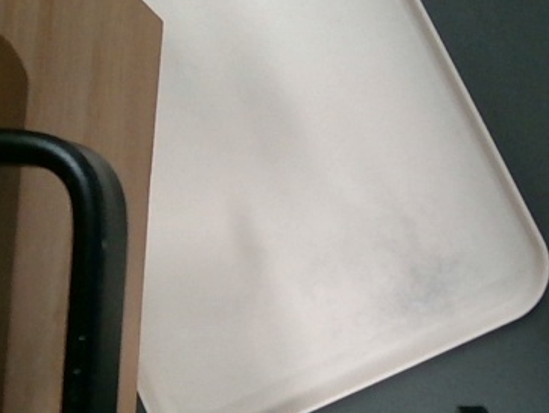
From where the picture was taken, the spot at pixel (185, 52) is about 392 mm away.
From where the picture was taken, the spot at pixel (14, 79) is about 147 mm away.
From where the picture was taken, the spot at pixel (396, 342) is about 356 mm away.
From where the picture was taken, the spot at pixel (287, 61) is about 378 mm away.
From where the picture was taken, the spot at pixel (516, 302) is about 341 mm away.
From where the picture was taken, the spot at pixel (187, 351) is about 381 mm away.
The spot at pixel (187, 351) and the spot at pixel (185, 52) sit about 196 mm from each other.
